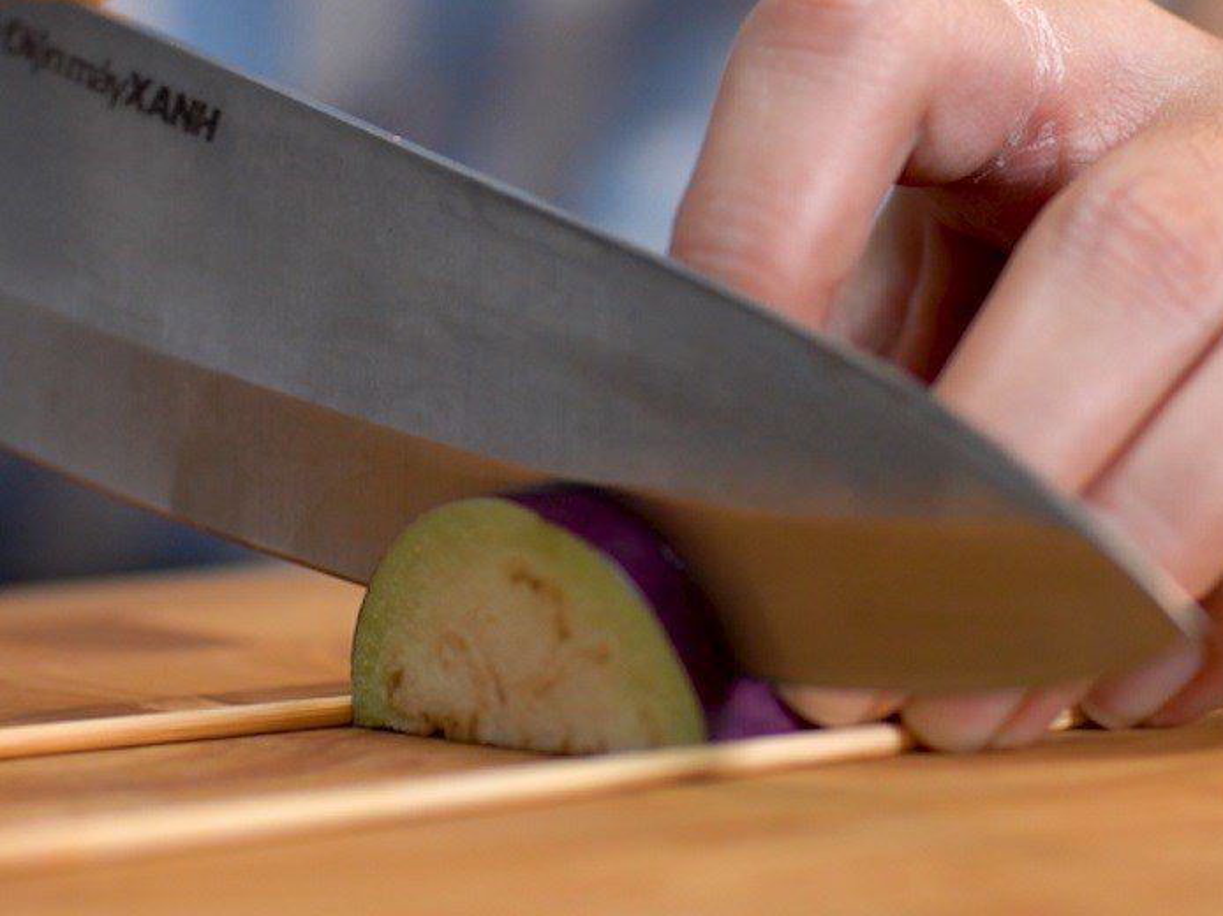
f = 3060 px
How far does the eggplant at x=547, y=635 lie from the point of view of this shot (centimeters)? -> 34.8
